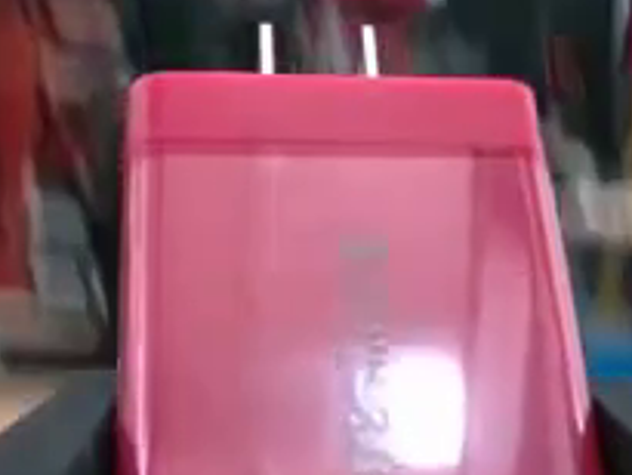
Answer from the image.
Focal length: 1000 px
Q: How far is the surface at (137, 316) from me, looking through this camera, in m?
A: 0.091 m.
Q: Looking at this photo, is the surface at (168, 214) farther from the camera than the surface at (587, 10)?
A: No.
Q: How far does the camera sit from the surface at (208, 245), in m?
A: 0.095 m.
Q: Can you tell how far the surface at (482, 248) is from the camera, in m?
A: 0.099 m.
